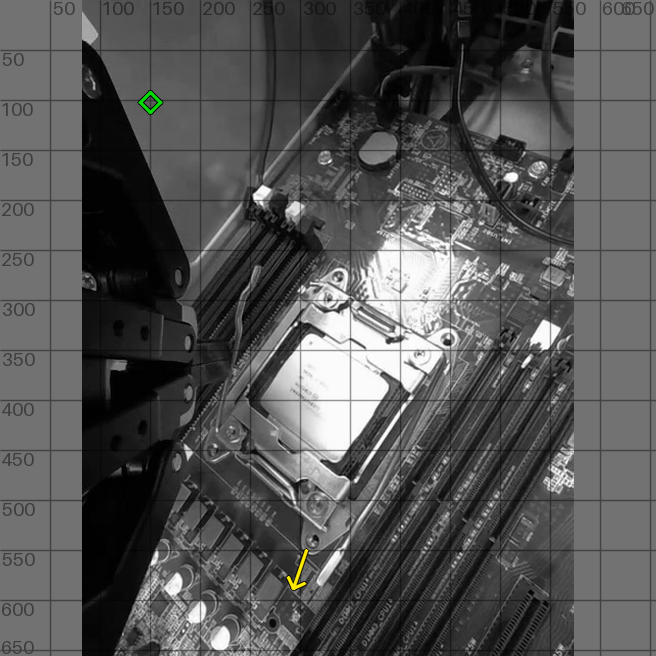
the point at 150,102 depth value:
143 millimetres
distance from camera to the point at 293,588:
149 millimetres
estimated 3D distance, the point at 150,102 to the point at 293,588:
186 millimetres
